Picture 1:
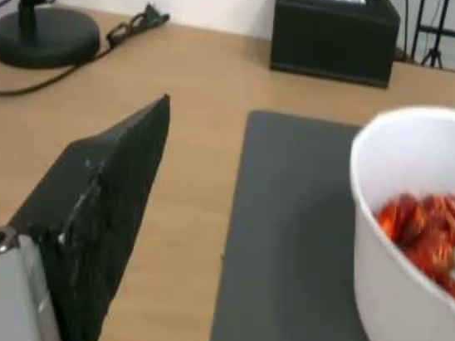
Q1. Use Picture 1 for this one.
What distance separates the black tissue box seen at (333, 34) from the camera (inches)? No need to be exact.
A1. 25 inches

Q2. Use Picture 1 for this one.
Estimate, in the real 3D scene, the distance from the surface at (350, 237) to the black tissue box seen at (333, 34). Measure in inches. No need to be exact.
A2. 12 inches

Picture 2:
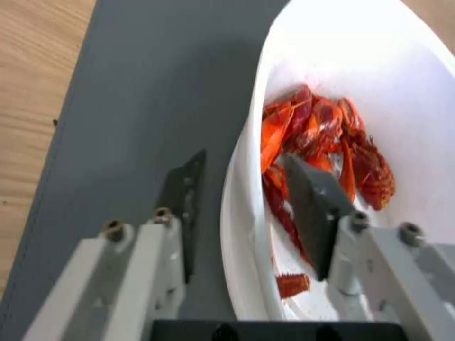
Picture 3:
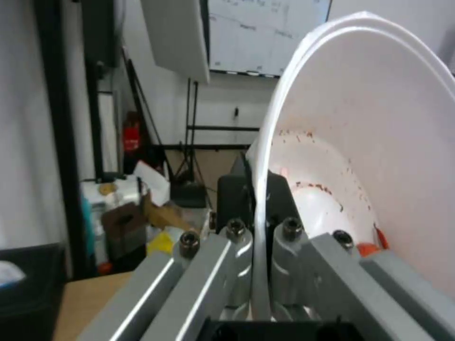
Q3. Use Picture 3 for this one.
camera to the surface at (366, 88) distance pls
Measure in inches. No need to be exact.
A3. 8 inches

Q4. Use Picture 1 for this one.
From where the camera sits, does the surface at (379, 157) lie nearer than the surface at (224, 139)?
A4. Yes

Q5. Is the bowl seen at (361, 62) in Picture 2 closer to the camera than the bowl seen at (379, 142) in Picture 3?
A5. Yes

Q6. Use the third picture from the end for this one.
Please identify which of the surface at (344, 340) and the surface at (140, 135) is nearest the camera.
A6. The surface at (140, 135)

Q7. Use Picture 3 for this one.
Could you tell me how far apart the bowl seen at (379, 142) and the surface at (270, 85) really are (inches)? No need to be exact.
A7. 118 inches

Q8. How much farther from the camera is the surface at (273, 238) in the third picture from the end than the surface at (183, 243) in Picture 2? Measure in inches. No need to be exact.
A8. 12 inches

